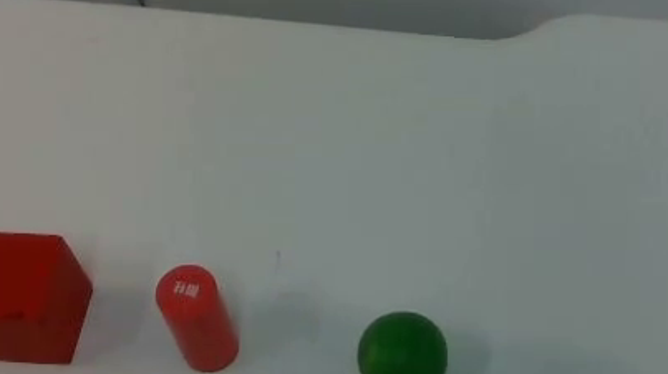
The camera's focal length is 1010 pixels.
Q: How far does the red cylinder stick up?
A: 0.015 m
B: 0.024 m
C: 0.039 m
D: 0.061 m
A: D
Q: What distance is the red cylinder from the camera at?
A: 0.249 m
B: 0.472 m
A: B
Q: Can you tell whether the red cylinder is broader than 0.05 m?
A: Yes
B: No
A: B
